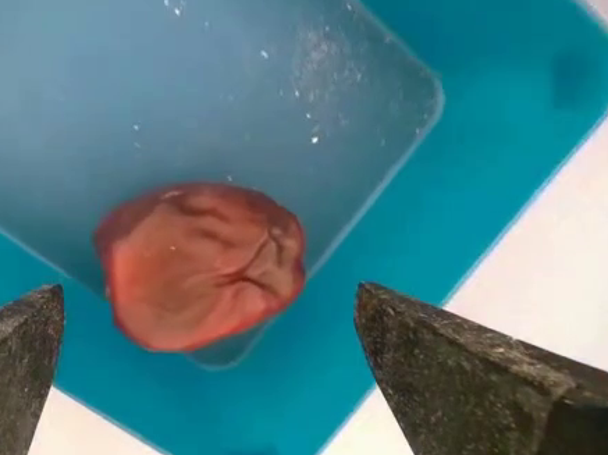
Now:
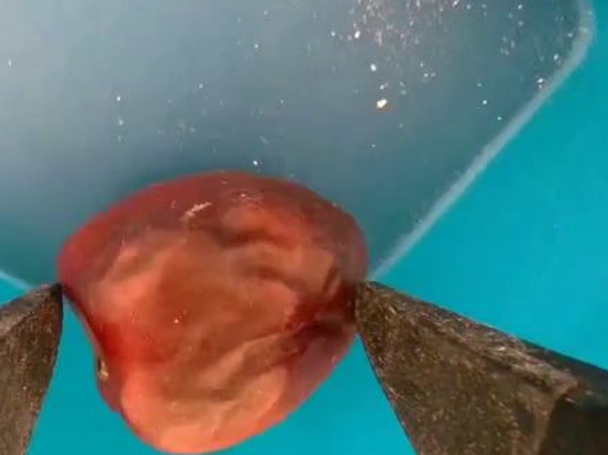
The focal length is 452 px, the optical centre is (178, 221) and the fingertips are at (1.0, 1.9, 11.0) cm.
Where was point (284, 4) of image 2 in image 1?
[249, 74]
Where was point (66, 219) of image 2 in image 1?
[95, 216]
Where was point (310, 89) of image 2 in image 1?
[267, 128]
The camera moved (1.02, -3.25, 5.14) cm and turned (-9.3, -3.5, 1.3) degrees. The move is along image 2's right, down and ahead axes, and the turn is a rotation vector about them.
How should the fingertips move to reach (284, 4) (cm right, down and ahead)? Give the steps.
Same point in image 1: (249, 74)
Lens distortion: small
Corrected for the turn = (249, 74) rotated by (9.3, 3.5, -1.3) degrees = (279, -17)
Shift in y = -17 − 4 = -21 px
Pixels from centre = -17 − 221 = -238 px
Depth = (focal length × move down − pixels from centre × move ahead) / shift = (452 × (-3.25) − (-238) × 5.14) / (-21) = (-1469 − (-1223.32)) / (-21) = -245.68 / (-21) = 11.7 cm
Right of the camera = (x − centre x) × depth / focal length = (284 − 178) × 11.7 / 452 = 2.7 cm
Down from the camera = (y − centre y) × depth / focal length = (4 − 221) × 11.7 / 452 = -5.6 cm
From the fingertips = (right, down, depth) − fingertips = (2.7, -5.6, 11.7) − (1.0, 1.9, 11.0) = (1.7, -7.5, 0.7) cm
Between the fingers? no
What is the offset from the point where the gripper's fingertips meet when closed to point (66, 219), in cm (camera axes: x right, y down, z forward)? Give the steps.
Same point in image 1: (95, 216)
Lens distortion: small
Corrected for the turn = (95, 216) rotated by (9.3, 3.5, -1.3) degrees = (121, 144)
Shift in y = 144 − 219 = -75 px
Pixels from centre = 144 − 221 = -77 px
Depth = (focal length × move down − pixels from centre × move ahead) / shift = (452 × (-3.25) − (-77) × 5.14) / (-75) = (-1469 − (-395.78)) / (-75) = -1073.22 / (-75) = 14.3 cm
Right of the camera = (x − centre x) × depth / focal length = (66 − 178) × 14.3 / 452 = -3.5 cm
Down from the camera = (y − centre y) × depth / focal length = (219 − 221) × 14.3 / 452 = -0.1 cm
From the fingertips = (right, down, depth) − fingertips = (-3.5, -0.1, 14.3) − (1.0, 1.9, 11.0) = (-4.5, -2.0, 3.3) cm
Between the fingers? no
